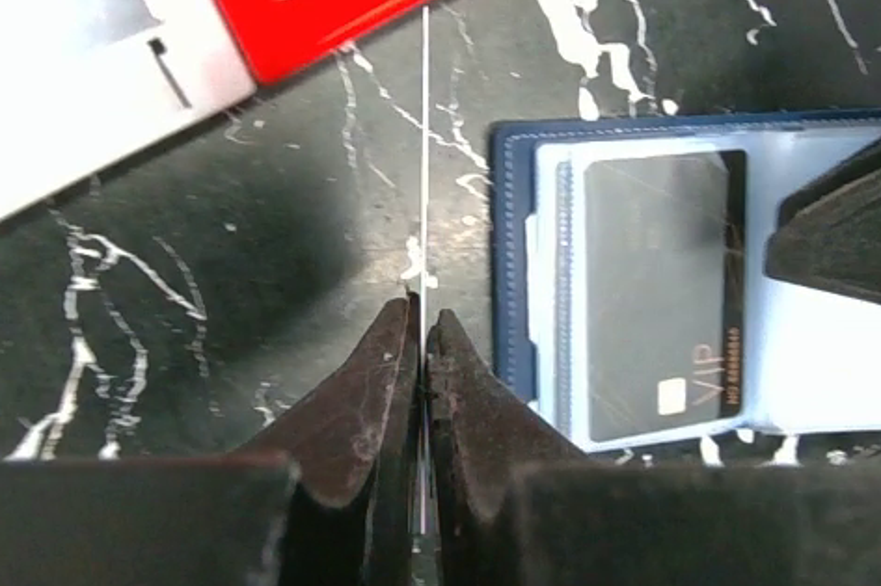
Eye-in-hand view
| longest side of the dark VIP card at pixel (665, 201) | 3.3in |
